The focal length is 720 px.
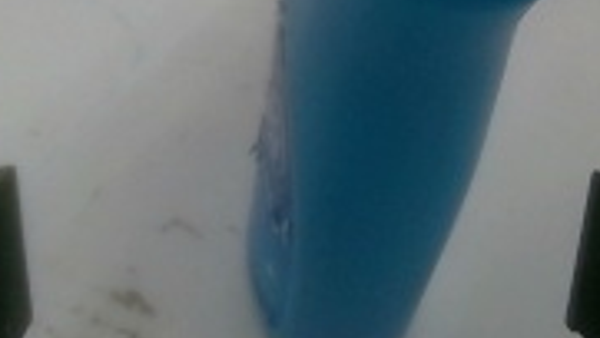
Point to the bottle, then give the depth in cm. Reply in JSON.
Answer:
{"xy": [406, 71], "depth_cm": 13.2}

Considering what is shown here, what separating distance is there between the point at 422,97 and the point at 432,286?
0.121 meters

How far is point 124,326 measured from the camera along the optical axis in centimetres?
22.2

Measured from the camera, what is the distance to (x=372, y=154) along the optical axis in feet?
0.491

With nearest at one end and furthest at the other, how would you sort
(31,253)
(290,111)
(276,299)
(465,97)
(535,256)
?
(465,97), (290,111), (276,299), (31,253), (535,256)

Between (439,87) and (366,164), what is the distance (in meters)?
0.025

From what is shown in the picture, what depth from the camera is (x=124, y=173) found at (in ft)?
0.852

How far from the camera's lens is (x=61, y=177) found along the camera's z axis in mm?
256

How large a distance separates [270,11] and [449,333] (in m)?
0.166

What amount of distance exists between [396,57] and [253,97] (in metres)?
0.165

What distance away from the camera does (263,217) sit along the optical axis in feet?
0.677

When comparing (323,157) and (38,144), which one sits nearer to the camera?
(323,157)

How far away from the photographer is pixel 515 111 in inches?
11.81

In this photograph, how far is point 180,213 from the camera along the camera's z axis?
0.825 ft

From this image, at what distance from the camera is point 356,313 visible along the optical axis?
0.619ft

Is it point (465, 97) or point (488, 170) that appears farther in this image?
point (488, 170)

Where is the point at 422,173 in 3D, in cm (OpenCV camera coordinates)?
(2.5, 0.1, 15.4)

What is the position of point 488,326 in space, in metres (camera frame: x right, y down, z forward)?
(0.060, 0.051, 0.237)
